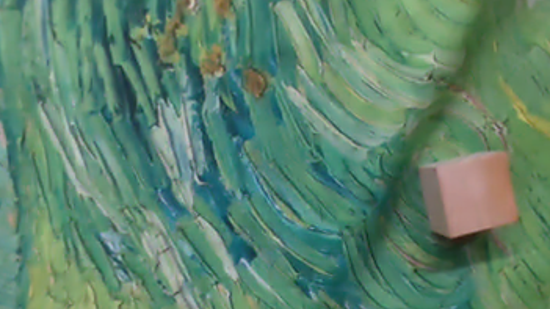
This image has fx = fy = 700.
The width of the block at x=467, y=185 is 3.8 cm.
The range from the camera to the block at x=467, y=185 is 30.3 cm.
